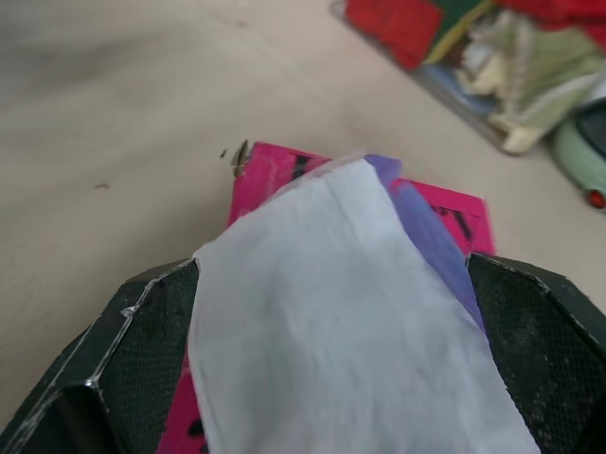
Is the spot at pixel (457, 111) out past 10 inches from the camera? Yes or no? yes
Quick one: depth of the spot at pixel (547, 98)? ~13.2 inches
Can you tell me whether the spot at pixel (531, 338) or the spot at pixel (571, 116) is closer to the camera? the spot at pixel (531, 338)
Compare the spot at pixel (505, 34) with the spot at pixel (315, 196): which one is closer to the camera? the spot at pixel (315, 196)
From this vantage point, how far off is the spot at pixel (499, 110)? ~14.5 inches
